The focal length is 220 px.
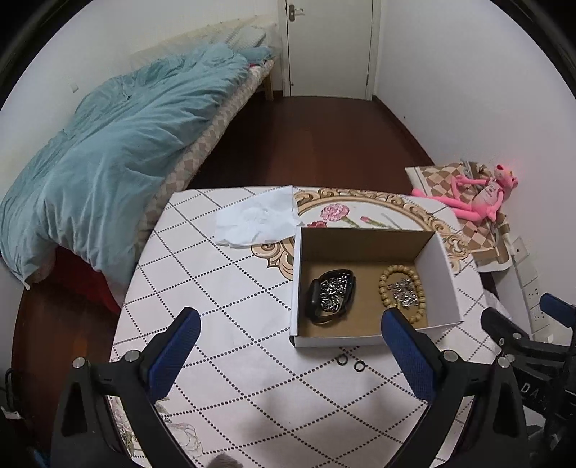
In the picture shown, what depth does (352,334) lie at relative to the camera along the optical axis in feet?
0.78

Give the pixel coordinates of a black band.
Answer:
[331,297]

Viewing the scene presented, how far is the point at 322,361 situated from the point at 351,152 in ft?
4.20

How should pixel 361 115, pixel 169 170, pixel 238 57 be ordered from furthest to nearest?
pixel 361 115 → pixel 238 57 → pixel 169 170

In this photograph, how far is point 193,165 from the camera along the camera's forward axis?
50.8 cm

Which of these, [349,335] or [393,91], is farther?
[393,91]

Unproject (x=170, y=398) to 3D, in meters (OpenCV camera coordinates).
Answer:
(-0.145, 0.188, 0.192)

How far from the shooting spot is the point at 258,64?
1.17 metres

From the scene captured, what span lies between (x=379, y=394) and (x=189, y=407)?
0.22 meters

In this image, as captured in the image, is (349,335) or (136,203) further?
(136,203)

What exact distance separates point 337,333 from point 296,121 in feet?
5.41

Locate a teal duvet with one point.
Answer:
[108,144]

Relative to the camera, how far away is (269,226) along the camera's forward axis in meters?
0.33

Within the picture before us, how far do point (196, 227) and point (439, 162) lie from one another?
1.30 meters

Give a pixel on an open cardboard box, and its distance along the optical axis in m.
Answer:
(441, 284), 0.215 m

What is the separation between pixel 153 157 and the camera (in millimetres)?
354

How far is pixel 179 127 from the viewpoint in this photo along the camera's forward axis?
41.7cm

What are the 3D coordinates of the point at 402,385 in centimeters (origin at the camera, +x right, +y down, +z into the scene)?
(13.3, 16.6, 19.6)

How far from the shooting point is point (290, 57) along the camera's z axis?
154.3cm

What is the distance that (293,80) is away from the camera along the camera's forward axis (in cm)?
176.5

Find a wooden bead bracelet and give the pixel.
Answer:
(398, 268)
